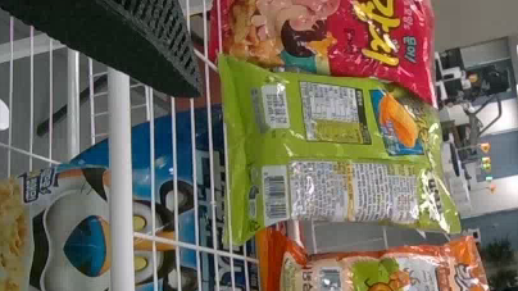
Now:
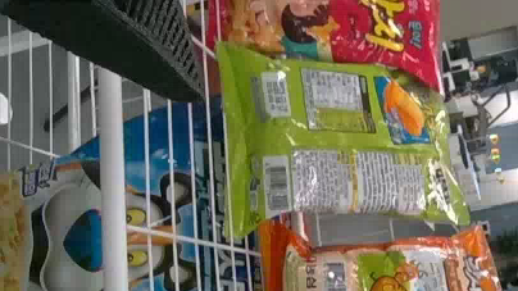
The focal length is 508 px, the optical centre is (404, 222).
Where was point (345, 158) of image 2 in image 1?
[341, 168]
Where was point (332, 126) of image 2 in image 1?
[329, 137]
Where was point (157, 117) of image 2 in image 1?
[156, 125]
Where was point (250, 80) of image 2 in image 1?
[250, 92]
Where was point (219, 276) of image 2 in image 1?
[219, 281]
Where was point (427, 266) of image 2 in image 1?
[420, 273]
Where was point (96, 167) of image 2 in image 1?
[98, 174]
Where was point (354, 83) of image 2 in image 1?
[351, 97]
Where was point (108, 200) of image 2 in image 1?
[116, 208]
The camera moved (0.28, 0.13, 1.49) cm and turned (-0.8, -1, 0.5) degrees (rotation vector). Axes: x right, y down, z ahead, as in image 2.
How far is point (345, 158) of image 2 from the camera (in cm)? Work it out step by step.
Same point in image 1: (341, 168)
Lens distortion: small
Corrected for the turn = (341, 168) rotated by (0.8, 1, -0.5) degrees = (349, 161)
Parallax in x = 349 − 345 = 4 px, too small to triangulate
Estimated depth ≈ 43.3 cm
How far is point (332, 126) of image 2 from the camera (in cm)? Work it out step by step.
Same point in image 1: (329, 137)
Lens distortion: small
Corrected for the turn = (329, 137) rotated by (0.8, 1, -0.5) degrees = (337, 131)
Parallax in x = 337 − 332 = 5 px, too small to triangulate
Estimated depth ≈ 43.3 cm
